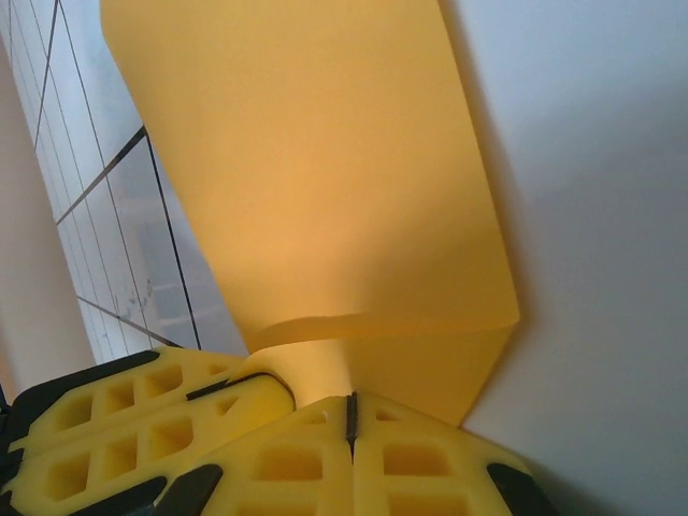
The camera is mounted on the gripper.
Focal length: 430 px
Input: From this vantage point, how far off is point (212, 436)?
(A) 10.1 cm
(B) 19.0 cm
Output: A
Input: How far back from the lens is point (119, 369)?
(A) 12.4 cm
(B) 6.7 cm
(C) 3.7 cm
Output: A
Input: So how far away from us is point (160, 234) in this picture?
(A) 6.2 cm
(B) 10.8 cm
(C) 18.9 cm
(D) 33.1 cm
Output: C
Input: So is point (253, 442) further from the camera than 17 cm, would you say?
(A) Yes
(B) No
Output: B
